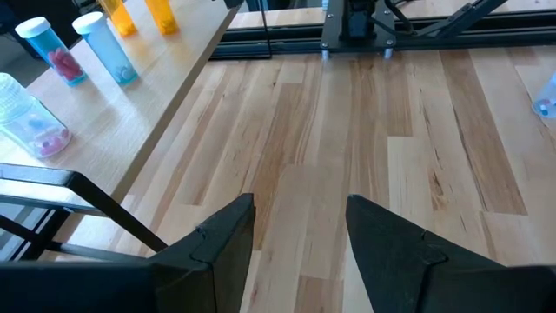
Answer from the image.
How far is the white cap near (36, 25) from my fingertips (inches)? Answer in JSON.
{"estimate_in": 12.2}
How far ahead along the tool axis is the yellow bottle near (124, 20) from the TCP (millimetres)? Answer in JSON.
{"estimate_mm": 282}
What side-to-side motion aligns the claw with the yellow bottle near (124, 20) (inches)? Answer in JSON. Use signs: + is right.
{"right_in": -7.9}
